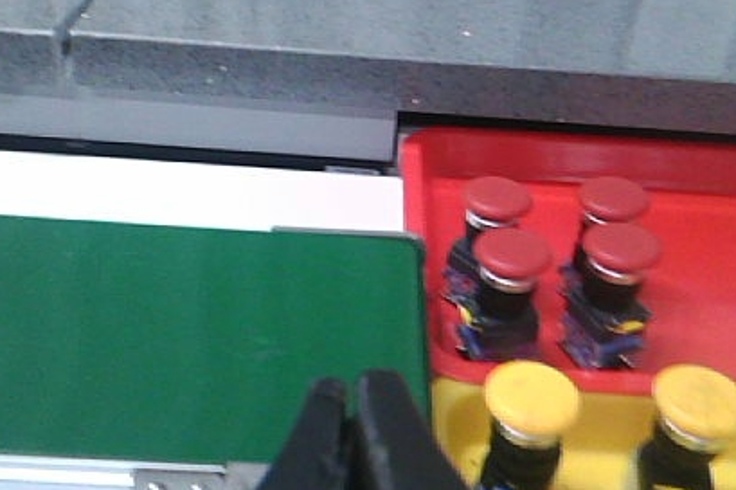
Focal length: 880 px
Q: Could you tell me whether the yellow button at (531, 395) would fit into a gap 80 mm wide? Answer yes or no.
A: yes
